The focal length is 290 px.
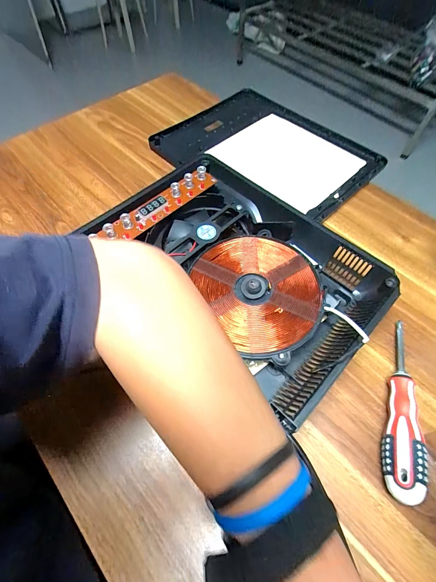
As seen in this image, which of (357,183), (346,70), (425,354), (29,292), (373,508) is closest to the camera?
(29,292)

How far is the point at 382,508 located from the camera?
0.265 m

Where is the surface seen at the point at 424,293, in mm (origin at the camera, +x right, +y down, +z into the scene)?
(276, 4, 384)

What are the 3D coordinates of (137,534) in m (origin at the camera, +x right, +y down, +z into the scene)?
(-0.072, 0.218, 0.258)

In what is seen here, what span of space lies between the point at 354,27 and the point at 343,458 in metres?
2.318

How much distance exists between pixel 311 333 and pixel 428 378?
156mm

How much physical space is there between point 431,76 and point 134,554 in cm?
220.9

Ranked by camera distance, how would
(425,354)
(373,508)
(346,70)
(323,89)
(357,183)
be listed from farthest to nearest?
1. (323,89)
2. (346,70)
3. (357,183)
4. (425,354)
5. (373,508)

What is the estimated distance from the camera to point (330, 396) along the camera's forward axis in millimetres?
315

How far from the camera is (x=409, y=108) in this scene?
170.6 centimetres

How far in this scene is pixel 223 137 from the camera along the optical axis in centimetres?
53.9

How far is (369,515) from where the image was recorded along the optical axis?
0.262 m

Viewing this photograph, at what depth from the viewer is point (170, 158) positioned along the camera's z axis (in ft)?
1.742

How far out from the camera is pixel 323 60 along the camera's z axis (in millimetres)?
2028

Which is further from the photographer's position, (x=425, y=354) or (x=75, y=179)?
(x=75, y=179)

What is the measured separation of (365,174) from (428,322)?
27.3 centimetres

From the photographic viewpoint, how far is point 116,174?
49.9 cm

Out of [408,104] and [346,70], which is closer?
[408,104]

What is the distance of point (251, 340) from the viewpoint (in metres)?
0.298

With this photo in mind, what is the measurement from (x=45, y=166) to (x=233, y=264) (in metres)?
0.404

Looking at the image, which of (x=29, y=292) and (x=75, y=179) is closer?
(x=29, y=292)

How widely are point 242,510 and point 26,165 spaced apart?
60.5 cm

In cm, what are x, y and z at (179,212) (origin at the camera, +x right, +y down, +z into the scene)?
(-5.3, -11.0, 40.0)
